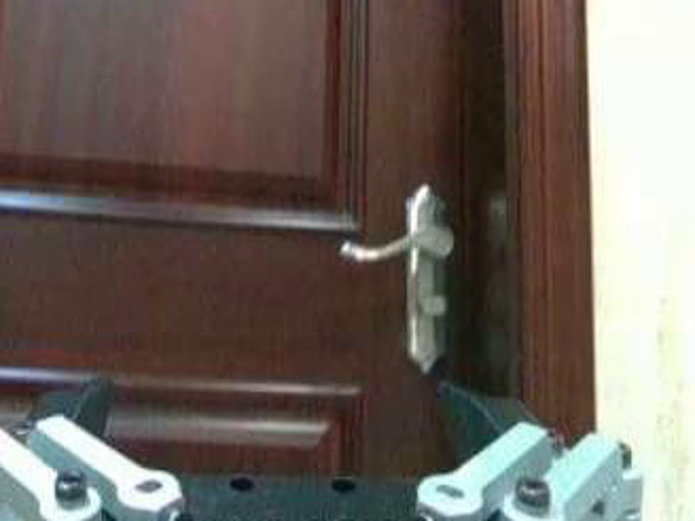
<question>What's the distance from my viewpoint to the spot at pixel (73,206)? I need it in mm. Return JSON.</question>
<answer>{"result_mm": 726}</answer>
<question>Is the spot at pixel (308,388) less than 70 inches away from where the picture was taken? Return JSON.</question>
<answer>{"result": true}</answer>
